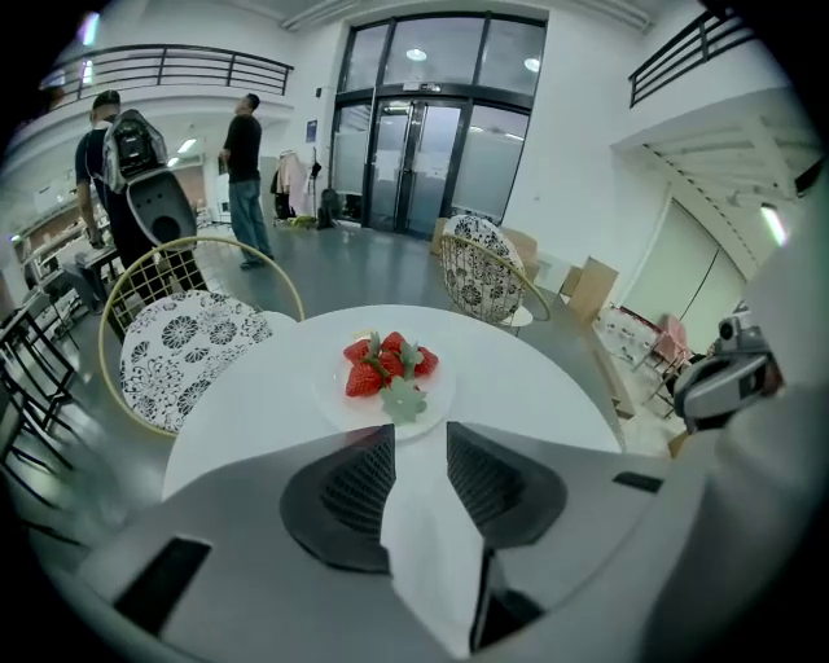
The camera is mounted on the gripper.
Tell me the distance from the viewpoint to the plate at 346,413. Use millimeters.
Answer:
Around 158 millimeters
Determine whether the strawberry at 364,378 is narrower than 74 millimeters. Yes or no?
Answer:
Yes
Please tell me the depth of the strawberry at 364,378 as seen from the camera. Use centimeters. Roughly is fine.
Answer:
Around 17 centimeters
